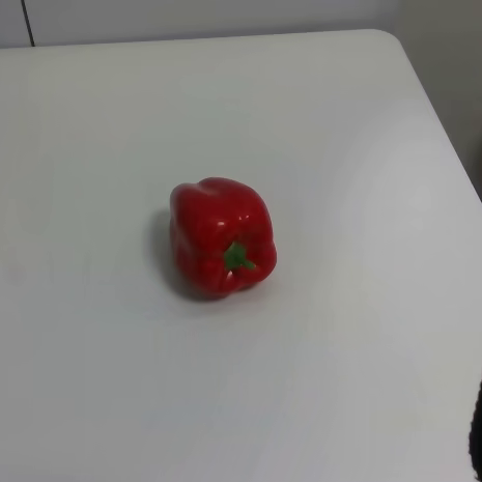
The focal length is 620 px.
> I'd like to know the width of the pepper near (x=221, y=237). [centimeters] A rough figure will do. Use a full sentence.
The pepper near (x=221, y=237) has a width of 7 cm.
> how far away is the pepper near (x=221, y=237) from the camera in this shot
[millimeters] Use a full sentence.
The distance between the lens and the pepper near (x=221, y=237) is 420 mm.
